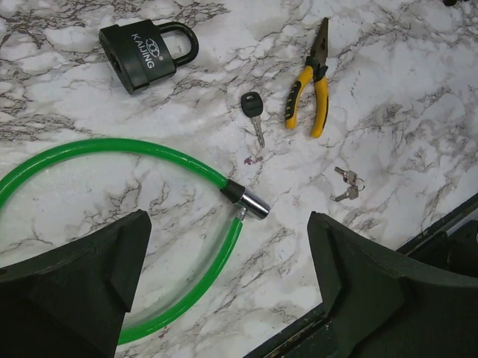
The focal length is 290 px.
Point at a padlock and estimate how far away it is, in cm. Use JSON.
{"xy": [138, 55], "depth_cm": 25.7}
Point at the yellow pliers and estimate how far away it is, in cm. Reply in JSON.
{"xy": [316, 68], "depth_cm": 36.6}
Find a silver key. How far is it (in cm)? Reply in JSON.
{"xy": [349, 175], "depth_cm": 40.6}
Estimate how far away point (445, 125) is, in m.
0.51
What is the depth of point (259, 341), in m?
0.34
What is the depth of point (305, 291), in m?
0.37
